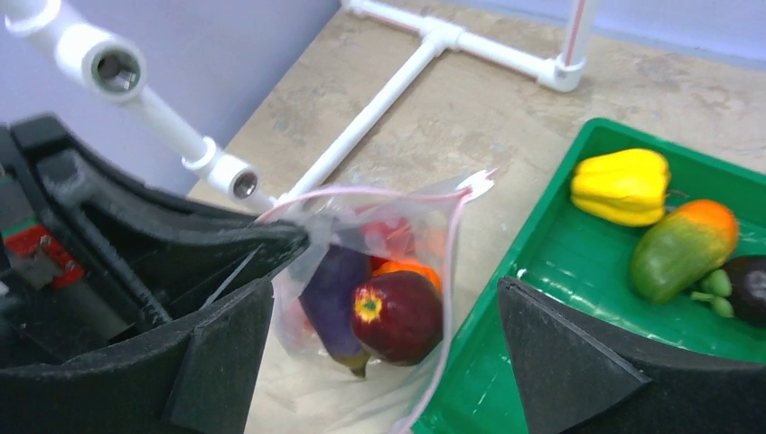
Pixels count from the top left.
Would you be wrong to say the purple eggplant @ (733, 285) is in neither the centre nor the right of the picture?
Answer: yes
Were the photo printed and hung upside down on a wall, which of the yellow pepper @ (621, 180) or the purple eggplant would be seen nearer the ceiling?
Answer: the purple eggplant
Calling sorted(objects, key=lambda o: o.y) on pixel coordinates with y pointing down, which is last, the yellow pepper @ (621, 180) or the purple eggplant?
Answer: the purple eggplant
